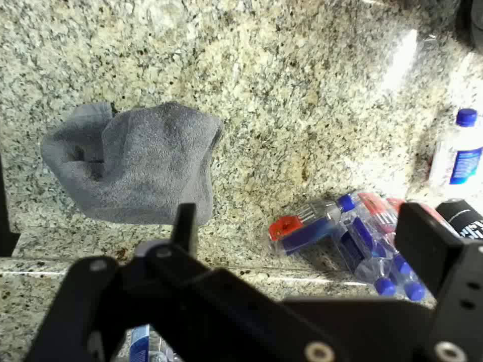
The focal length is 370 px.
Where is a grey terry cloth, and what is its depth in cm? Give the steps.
Pixel: (128, 160)
Edge pixels: (46, 163), (209, 163)
Span in pixels = 209 - 46 = 163 px
Actual span ≈ 22.5 cm
Distance = focal length * actual span / span in pixels = 370 * 22.5 / 163 = 51.1 cm
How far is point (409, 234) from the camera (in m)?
0.15
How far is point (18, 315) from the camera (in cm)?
61.5
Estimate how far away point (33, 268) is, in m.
0.58
